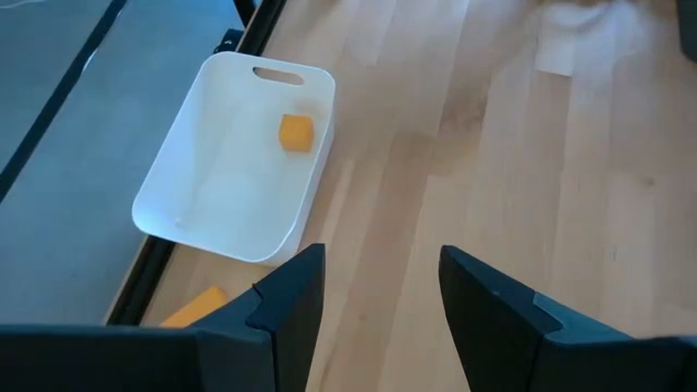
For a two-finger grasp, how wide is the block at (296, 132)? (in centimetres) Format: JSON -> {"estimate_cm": 3.7}
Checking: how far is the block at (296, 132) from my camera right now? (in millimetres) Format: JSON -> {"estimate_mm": 391}
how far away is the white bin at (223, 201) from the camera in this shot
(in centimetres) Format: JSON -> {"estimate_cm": 39.5}
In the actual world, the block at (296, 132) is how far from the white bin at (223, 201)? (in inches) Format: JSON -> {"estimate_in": 4.5}
